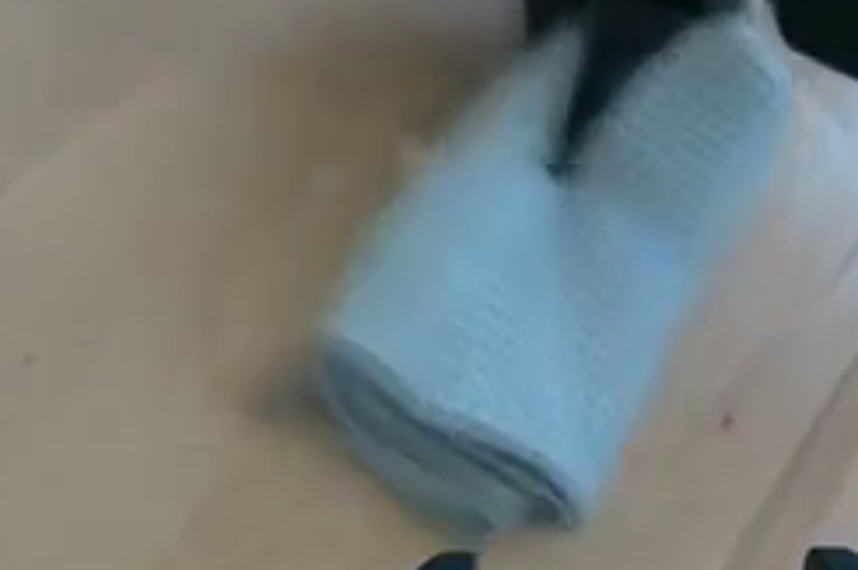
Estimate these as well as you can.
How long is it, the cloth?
15.1 cm
